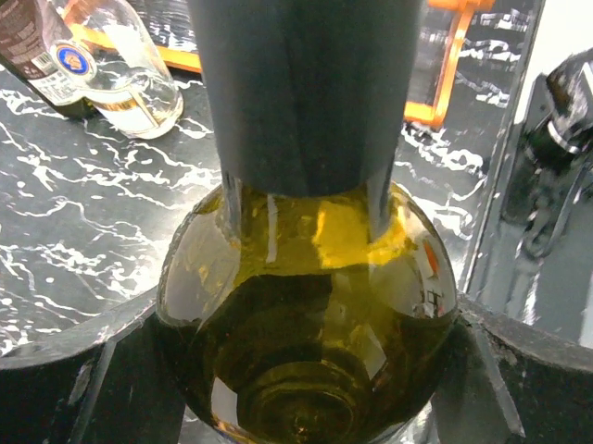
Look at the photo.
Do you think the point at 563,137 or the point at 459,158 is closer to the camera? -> The point at 563,137.
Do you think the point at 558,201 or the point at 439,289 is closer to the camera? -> The point at 439,289.
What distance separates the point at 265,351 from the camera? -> 3.2 inches.
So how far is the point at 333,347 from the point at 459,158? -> 16.8 inches.
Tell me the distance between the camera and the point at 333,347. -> 3.1 inches.
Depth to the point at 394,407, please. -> 3.4 inches.
